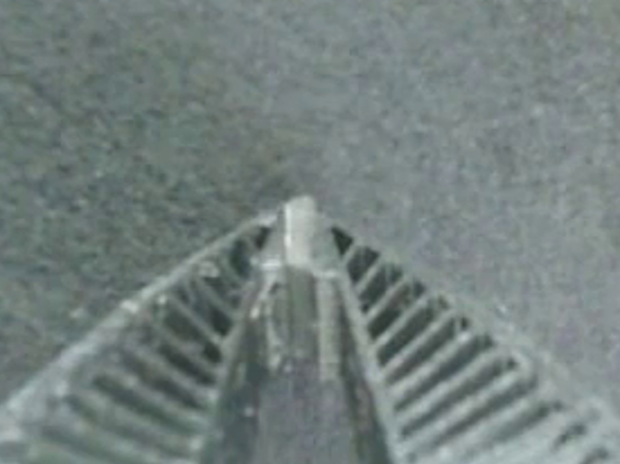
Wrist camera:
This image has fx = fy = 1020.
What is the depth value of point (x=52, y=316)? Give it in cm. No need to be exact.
About 13 centimetres
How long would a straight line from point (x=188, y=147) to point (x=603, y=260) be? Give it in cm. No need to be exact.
About 5 centimetres
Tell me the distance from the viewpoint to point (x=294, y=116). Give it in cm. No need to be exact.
About 13 centimetres
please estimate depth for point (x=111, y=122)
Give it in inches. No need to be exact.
About 5 inches
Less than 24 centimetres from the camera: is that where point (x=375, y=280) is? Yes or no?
Yes
